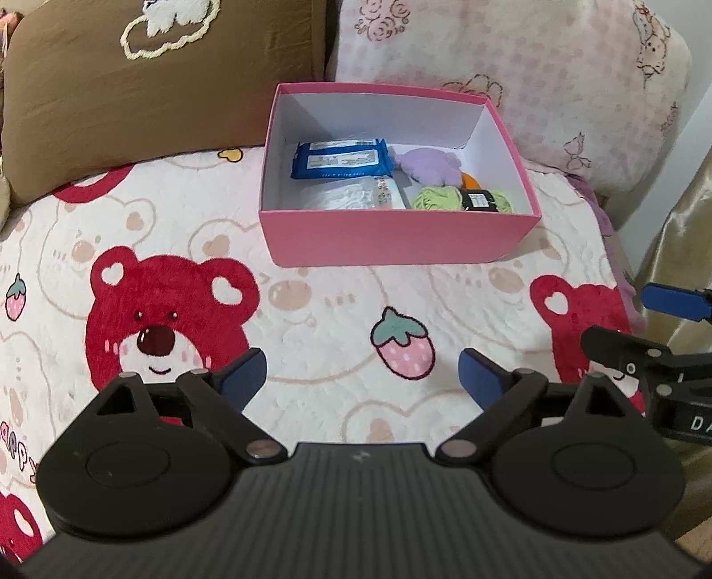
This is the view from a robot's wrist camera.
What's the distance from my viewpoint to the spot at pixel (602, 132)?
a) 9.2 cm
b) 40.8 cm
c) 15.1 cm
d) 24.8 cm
b

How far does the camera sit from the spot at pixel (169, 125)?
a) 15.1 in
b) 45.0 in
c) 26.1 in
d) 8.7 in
a

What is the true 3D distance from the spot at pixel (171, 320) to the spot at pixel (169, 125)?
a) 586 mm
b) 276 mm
b

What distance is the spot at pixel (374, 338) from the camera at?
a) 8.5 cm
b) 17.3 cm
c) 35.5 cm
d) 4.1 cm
c

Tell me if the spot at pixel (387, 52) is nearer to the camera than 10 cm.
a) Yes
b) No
b

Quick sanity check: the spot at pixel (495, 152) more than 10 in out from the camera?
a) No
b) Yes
b

